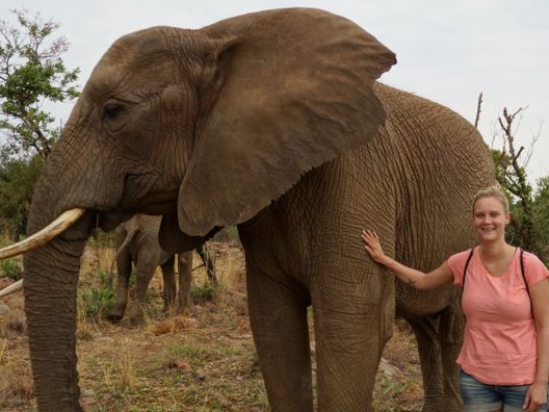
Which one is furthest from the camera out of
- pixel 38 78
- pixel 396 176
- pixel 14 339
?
pixel 38 78

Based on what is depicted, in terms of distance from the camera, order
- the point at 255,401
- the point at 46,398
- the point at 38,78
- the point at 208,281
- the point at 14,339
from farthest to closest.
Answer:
the point at 38,78 > the point at 208,281 > the point at 14,339 > the point at 255,401 > the point at 46,398

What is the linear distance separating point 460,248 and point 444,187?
1.47 feet

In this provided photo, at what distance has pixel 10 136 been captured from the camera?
20.2 m

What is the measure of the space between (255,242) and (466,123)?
1.96 metres

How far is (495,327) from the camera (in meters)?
3.34

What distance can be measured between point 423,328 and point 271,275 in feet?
6.42

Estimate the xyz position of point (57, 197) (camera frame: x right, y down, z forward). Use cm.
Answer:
(-106, -4, 353)

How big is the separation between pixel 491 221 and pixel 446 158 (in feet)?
4.66

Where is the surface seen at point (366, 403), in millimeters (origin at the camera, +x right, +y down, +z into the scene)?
(498, 1065, 3864)

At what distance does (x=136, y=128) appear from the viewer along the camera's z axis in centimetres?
355

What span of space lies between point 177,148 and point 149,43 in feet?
1.80

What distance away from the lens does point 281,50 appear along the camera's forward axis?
11.7 ft

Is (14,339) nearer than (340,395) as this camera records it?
No

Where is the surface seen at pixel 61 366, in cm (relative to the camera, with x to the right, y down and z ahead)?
(-102, 77, 348)

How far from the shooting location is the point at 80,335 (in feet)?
29.1

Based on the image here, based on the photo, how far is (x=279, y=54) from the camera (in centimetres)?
356

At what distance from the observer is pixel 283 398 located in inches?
174

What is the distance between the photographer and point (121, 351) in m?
8.18

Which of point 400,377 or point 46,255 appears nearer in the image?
point 46,255

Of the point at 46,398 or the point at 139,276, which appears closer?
the point at 46,398

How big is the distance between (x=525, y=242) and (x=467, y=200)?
469 centimetres

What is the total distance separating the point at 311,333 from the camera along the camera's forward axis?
9.41 metres
